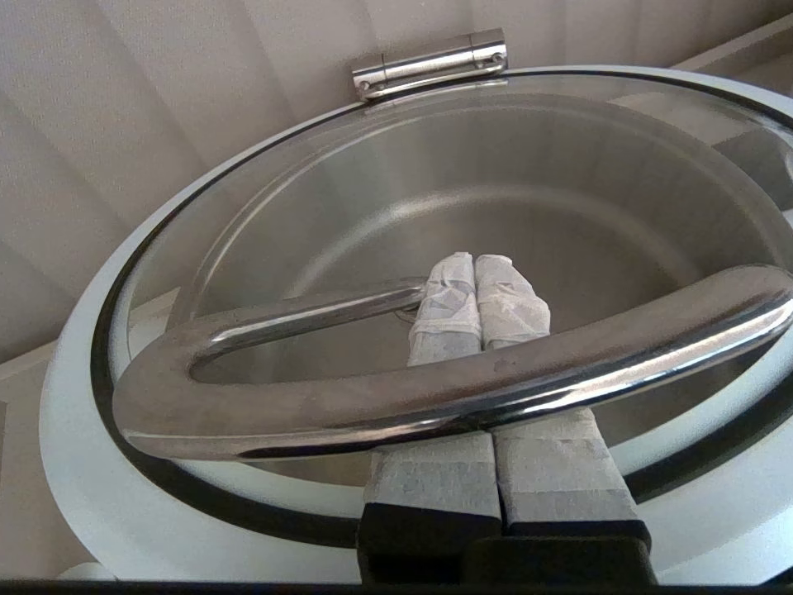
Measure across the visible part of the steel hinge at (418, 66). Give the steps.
Physical size ≈ 11.2 cm
Opposite edges: (353, 80), (506, 49)
Size in pixels = √((506 − 353)² + (80 − 49)²) = 156 px
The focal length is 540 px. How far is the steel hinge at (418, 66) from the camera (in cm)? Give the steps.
Distance from the camera = focal length × physical size ÷ size in pixels = 540 × 11.2 ÷ 156 = 38.8 cm
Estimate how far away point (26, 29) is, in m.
0.315
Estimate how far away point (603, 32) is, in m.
0.463
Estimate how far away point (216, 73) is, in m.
0.371
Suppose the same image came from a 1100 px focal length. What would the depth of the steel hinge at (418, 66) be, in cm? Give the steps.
Distance from the camera = focal length × physical size ÷ size in pixels = 1100 × 11.2 ÷ 156 = 79.0 cm
